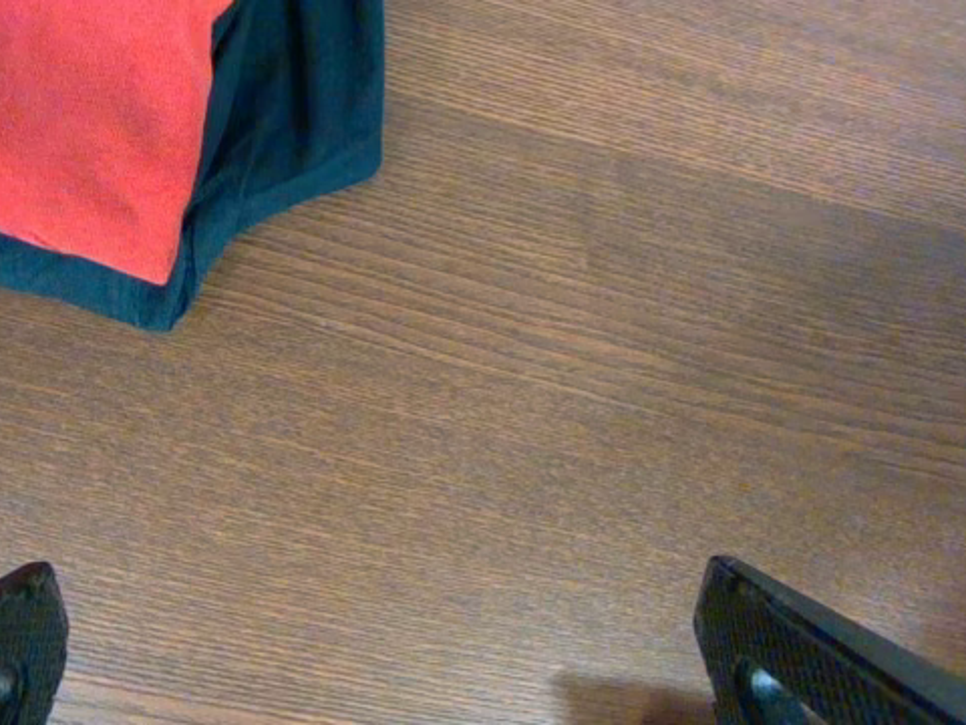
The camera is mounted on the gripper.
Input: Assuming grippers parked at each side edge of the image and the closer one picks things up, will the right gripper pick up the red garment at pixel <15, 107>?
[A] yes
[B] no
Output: B
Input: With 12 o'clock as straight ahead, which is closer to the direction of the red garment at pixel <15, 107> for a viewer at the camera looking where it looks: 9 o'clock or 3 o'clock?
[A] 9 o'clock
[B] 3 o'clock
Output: A
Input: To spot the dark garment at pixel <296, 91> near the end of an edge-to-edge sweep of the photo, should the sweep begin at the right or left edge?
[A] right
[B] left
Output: A
